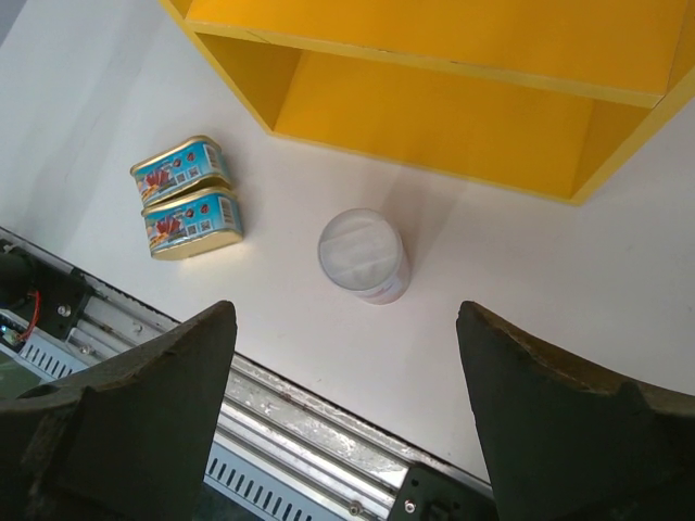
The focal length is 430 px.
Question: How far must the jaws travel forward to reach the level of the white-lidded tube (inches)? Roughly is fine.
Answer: 5

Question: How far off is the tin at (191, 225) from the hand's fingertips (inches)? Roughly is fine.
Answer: 13

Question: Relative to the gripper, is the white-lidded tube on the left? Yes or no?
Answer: no

